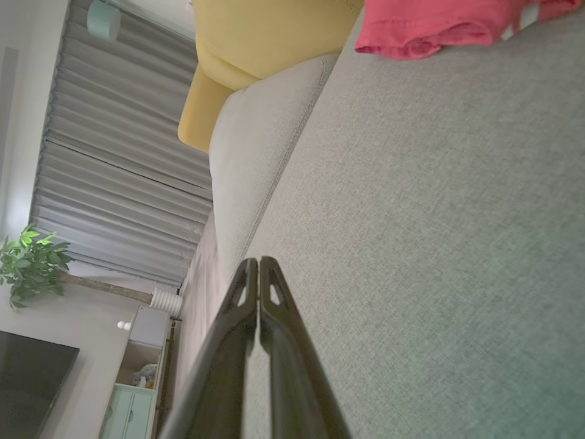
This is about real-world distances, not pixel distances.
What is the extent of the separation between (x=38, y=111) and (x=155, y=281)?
242.0cm

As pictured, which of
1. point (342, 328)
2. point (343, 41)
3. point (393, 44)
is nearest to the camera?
point (342, 328)

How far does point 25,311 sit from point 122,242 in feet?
4.527

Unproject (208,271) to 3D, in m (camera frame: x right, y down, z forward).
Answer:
(-0.779, 0.475, 2.674)

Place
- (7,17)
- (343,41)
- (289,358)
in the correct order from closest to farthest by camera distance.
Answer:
(289,358), (343,41), (7,17)

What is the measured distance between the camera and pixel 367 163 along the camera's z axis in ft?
0.766

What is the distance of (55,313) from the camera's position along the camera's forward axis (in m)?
2.664

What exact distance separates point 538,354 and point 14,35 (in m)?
3.911

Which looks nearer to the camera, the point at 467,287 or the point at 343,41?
the point at 467,287

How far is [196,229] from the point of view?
3.921m

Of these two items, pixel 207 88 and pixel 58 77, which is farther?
pixel 58 77

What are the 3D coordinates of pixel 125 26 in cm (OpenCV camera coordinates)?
(-173.9, -202.5, 305.6)

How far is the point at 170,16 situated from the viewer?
253.8 cm

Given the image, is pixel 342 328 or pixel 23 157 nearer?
pixel 342 328

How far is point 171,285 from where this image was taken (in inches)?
160.33

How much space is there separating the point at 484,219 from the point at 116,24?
11.551ft

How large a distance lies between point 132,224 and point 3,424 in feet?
8.088

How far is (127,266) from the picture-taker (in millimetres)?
3828

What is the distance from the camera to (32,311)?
2547 mm

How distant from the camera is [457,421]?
0.126 m

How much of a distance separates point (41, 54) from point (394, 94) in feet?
12.894

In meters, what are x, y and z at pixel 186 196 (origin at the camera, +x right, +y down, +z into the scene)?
(-1.359, -0.304, 3.756)

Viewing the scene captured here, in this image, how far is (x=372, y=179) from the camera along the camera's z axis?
0.727 ft
